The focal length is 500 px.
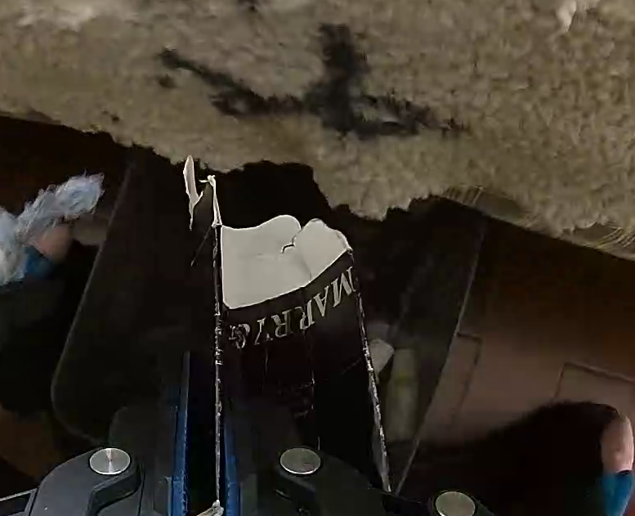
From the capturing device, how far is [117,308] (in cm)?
26.7

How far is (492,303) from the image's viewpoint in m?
0.452

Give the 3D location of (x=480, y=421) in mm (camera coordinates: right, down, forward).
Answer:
(156, 147, 433)

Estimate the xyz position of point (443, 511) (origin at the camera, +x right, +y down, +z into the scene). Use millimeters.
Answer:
(22, 39, 71)

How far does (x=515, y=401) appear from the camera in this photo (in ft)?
1.429

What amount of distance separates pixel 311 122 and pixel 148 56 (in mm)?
58

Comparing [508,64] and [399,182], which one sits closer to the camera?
[508,64]

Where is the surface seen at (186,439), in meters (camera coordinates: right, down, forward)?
(-0.023, 0.034, 0.088)

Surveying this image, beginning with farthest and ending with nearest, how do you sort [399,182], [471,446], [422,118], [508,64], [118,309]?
[471,446]
[118,309]
[399,182]
[422,118]
[508,64]

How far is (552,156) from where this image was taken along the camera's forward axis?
132 mm

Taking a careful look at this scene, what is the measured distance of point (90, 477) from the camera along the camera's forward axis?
69 mm

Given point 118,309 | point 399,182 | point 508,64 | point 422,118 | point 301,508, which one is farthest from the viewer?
point 118,309

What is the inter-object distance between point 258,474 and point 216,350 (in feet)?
0.130

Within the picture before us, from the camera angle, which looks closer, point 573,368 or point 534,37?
point 534,37

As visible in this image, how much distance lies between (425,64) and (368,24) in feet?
0.057

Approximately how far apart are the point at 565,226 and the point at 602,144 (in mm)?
53

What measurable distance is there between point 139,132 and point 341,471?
183mm

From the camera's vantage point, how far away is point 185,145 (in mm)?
211

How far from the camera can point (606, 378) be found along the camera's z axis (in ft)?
1.409

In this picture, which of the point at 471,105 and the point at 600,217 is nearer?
the point at 471,105

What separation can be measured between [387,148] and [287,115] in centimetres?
3.5

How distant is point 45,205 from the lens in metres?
0.166

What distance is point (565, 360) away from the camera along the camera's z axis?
1.436ft
